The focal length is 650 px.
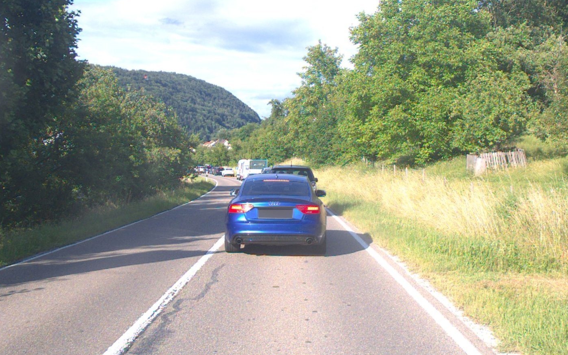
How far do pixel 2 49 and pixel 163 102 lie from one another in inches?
1109

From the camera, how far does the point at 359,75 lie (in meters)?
39.8

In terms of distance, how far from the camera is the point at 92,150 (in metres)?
18.3

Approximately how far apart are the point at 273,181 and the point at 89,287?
13.8ft

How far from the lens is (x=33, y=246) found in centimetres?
1163

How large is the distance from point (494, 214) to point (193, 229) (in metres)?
7.18

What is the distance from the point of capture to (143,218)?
20.0 meters

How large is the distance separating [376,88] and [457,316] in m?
32.1

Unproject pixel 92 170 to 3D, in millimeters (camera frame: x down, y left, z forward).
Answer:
(-200, 5485, 18830)

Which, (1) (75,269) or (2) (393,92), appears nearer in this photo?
(1) (75,269)

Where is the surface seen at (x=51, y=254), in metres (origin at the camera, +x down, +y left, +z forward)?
(1.30, 4.09, 11.59)

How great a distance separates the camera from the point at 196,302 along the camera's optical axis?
24.3 feet

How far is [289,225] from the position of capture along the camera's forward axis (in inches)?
424

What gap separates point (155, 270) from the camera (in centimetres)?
965

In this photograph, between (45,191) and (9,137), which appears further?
(45,191)

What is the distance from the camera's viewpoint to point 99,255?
1121 cm

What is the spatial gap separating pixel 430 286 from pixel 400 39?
3462cm

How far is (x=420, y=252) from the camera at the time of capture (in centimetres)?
1102

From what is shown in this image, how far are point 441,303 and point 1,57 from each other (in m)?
9.38

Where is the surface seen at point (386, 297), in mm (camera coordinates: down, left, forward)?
(1352, -1210, 7753)

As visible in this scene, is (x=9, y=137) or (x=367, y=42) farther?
(x=367, y=42)

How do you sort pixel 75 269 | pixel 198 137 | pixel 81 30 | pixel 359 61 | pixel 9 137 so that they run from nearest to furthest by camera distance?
1. pixel 75 269
2. pixel 9 137
3. pixel 81 30
4. pixel 359 61
5. pixel 198 137

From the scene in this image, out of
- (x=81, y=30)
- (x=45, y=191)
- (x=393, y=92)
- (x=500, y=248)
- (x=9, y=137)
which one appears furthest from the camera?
(x=393, y=92)
